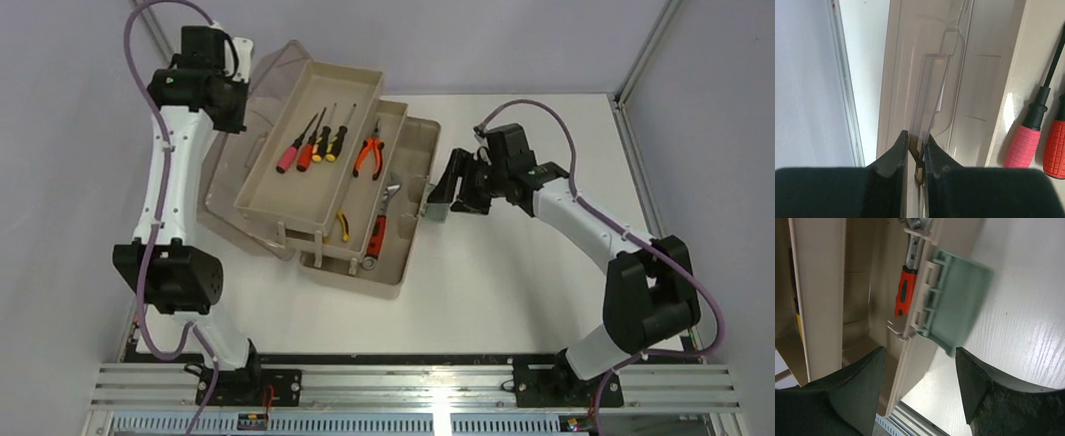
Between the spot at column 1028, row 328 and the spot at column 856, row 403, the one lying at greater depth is the spot at column 1028, row 328.
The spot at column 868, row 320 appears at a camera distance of 389 millimeters.
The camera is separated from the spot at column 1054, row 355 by 203 millimeters.
